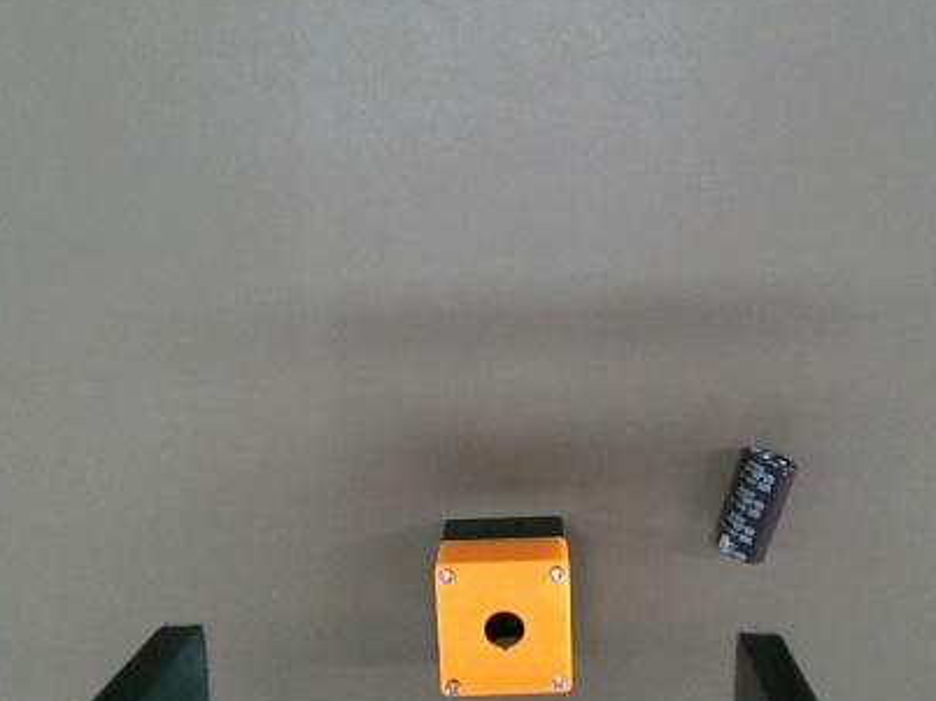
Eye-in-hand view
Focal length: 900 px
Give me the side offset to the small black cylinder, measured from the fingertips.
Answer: Should be 13.7 cm right.
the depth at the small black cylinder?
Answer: It's about 51.2 cm away.
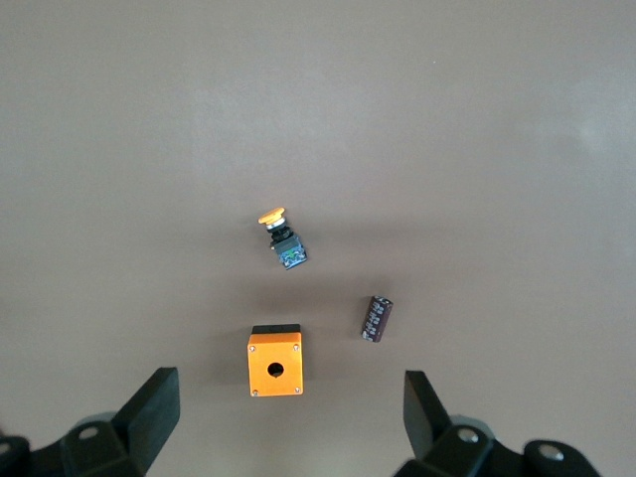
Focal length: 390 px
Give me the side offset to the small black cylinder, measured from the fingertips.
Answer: Should be 9.4 cm right.
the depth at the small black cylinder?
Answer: It's about 55.2 cm away.
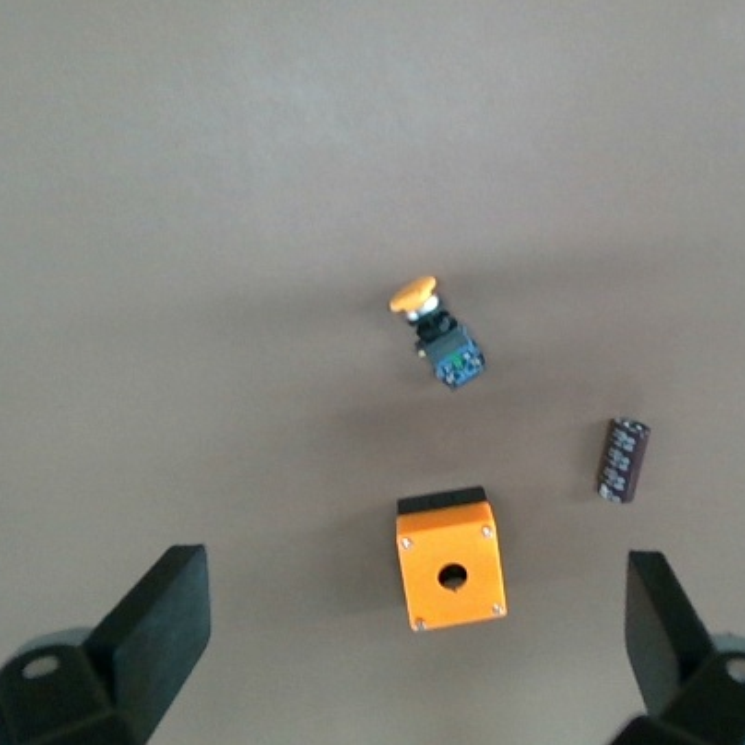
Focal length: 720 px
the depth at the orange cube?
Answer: It's about 52.0 cm away.
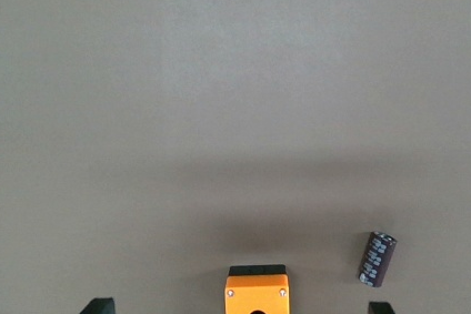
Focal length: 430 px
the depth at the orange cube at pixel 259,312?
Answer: It's about 50.1 cm away.
